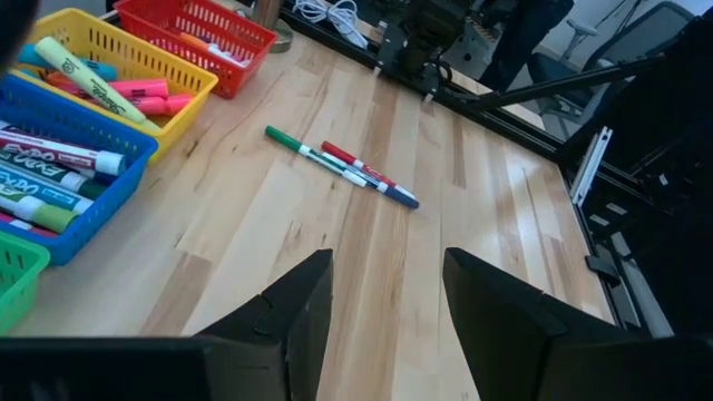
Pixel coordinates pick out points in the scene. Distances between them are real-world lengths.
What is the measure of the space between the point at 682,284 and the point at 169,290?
256.2 centimetres

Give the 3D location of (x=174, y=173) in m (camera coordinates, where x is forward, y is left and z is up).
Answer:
(0.348, 0.179, 0.030)

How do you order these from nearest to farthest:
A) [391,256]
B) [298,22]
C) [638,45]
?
[391,256] < [298,22] < [638,45]

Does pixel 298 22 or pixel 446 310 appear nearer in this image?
pixel 446 310

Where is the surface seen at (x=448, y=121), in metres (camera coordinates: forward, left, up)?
(0.648, -0.161, 0.147)

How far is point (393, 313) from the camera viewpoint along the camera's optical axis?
352 mm

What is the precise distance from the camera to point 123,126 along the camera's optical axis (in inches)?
11.32

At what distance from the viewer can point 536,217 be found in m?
0.567

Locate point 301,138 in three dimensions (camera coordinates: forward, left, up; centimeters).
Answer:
(45.7, 7.3, 8.3)

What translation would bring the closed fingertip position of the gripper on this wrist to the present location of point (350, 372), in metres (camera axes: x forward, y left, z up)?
(0.189, 0.017, -0.121)

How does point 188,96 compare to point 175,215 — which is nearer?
point 175,215

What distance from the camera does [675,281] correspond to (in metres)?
1.979

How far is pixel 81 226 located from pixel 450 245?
0.364 metres

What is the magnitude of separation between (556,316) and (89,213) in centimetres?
27.8

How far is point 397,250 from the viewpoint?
405 millimetres

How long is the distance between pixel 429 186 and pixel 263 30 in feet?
1.000

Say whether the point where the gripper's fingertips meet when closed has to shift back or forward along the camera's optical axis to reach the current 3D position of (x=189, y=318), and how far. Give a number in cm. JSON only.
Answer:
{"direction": "forward", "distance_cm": 16.5}

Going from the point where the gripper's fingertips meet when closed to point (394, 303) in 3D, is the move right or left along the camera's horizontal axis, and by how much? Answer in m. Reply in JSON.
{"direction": "right", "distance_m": 0.026}

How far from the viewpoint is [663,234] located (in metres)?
2.118

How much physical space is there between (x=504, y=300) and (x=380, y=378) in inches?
10.53

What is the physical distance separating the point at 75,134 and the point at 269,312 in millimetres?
324

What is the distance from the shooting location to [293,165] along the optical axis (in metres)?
0.421

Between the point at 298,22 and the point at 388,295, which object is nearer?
the point at 388,295

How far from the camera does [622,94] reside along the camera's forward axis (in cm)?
61.1

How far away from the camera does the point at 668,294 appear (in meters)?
1.991

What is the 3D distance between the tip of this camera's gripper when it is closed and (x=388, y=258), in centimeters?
28.6

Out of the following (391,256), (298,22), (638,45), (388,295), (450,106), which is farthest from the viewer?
(638,45)
